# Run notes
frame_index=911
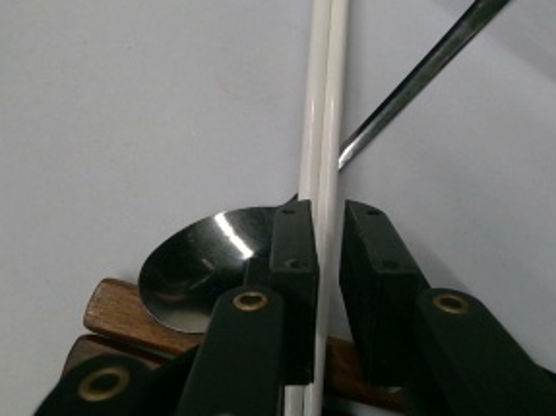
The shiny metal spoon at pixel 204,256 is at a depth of 9.4 cm.
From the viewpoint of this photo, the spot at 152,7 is 18.5 cm away.
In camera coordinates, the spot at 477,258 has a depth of 12.0 cm.
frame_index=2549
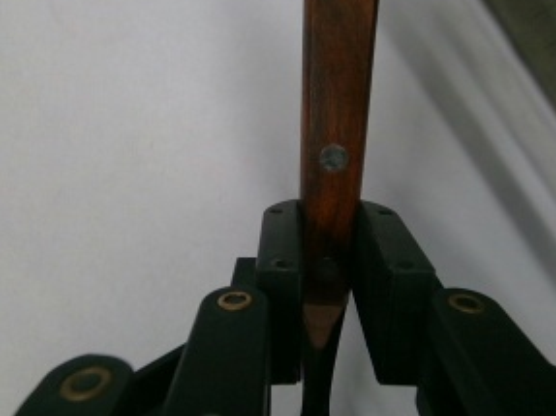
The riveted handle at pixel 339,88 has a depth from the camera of 8.2 cm.
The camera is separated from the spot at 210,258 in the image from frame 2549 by 13.7 cm.
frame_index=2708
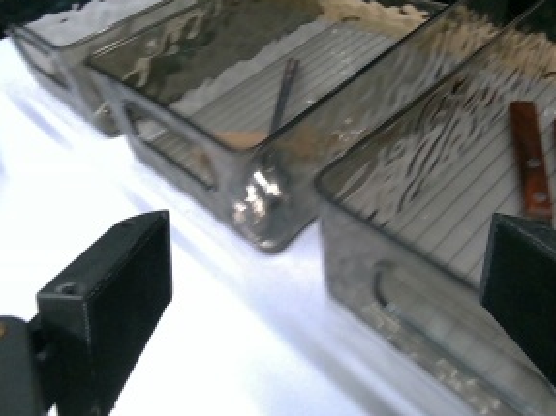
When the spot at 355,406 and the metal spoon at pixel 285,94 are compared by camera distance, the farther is the metal spoon at pixel 285,94.
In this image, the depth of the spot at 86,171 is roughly 30.9 cm.
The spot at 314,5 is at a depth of 37.9 cm.
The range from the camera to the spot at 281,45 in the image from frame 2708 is 37.0 cm.
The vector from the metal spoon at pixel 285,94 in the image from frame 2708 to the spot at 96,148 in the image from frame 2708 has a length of 15.4 cm.
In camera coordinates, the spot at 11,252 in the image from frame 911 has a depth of 14.6 cm.
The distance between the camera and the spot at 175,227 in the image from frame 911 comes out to 13.9 cm.
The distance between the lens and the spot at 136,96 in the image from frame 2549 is 13.9 cm.
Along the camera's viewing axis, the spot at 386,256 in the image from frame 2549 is 7.4 cm out.
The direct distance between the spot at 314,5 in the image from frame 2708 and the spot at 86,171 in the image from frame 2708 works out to 24.5 cm.
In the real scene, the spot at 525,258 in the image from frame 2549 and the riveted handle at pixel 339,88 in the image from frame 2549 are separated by 9.2 cm, point to point.
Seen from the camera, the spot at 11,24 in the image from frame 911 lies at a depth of 19.7 cm.
